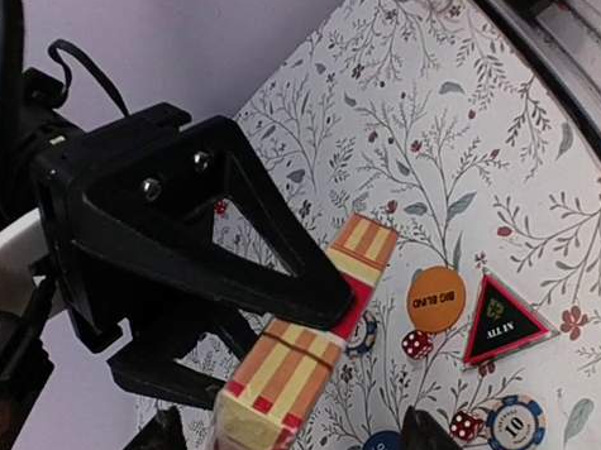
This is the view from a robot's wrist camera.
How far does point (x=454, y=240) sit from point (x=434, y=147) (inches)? About 3.4 in apart.
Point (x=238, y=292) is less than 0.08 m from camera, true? no
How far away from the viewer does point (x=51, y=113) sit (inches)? Point (x=51, y=113) sits about 7.3 in away.
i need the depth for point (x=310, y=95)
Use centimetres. About 50.8 cm.
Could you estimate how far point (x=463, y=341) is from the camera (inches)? Around 10.6 in.
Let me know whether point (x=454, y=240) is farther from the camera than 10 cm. yes
